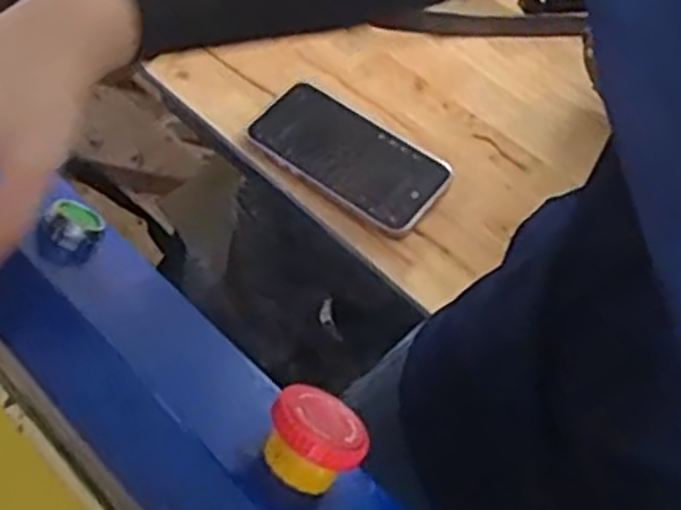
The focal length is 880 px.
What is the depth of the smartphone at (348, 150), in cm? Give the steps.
Opposite edges: (264, 110), (431, 209)
Actual size across the line of sight ~ 15.6 cm
Size in pixels = sqrt((431 - 264)**2 + (209 - 110)**2) = 194 px
Depth = focal length * actual size / size in pixels = 880 * 15.6 / 194 = 70.8 cm
